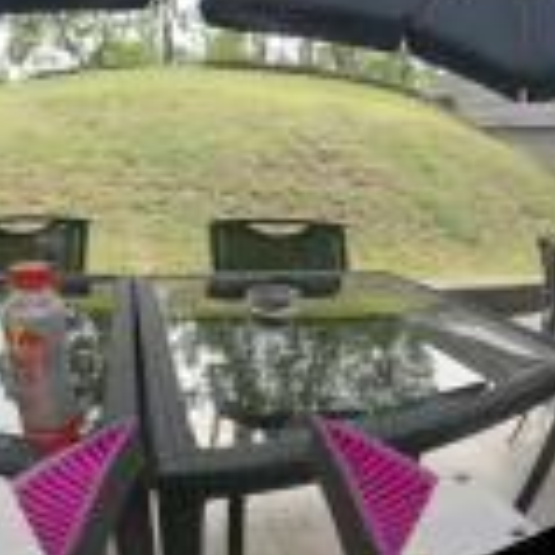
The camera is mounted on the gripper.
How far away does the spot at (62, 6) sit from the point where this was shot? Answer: 1419 mm
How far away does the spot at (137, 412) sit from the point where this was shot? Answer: 394 mm
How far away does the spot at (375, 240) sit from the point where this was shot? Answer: 4197 mm
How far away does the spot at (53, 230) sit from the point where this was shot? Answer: 1133 mm
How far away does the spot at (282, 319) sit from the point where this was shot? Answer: 778 mm
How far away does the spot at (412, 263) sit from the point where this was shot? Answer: 4210 mm
